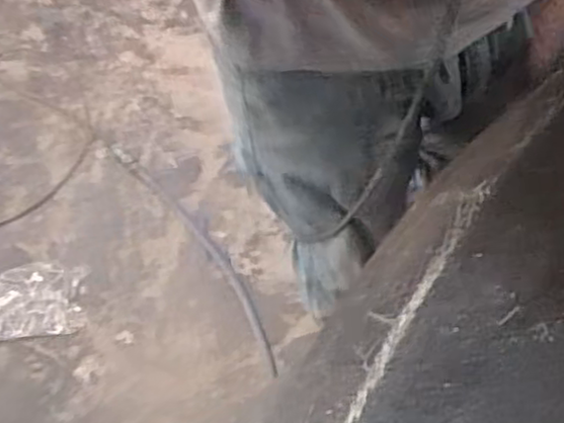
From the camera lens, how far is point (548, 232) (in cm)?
23.2

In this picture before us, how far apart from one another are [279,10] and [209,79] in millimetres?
1198

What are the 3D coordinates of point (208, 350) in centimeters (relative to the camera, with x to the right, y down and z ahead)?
(-13.3, 26.3, 136.1)

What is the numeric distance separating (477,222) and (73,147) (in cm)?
149.3

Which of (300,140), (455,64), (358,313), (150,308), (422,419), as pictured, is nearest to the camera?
(422,419)

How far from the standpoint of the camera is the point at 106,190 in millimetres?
1575

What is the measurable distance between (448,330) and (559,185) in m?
0.07

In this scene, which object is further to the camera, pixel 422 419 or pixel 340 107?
pixel 340 107

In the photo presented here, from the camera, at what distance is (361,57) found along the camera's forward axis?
1.679 ft

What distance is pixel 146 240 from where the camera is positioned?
1.51 meters

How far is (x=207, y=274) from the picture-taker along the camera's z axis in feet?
4.70

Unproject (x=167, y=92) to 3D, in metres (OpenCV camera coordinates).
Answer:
(-0.246, -0.261, 1.672)

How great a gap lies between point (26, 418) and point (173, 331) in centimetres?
30.1

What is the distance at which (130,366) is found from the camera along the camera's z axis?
4.558 feet

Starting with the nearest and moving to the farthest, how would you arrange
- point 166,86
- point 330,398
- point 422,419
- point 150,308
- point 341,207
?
point 422,419, point 330,398, point 341,207, point 150,308, point 166,86

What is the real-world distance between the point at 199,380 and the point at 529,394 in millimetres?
1187

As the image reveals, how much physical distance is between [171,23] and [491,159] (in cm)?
153.5

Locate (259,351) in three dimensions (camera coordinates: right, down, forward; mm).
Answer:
(-40, 265, 1352)

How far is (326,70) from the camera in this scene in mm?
534

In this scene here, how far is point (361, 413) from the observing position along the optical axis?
0.22m

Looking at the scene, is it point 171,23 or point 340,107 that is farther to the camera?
point 171,23

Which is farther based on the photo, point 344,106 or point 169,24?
point 169,24

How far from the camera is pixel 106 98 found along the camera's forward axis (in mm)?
1686
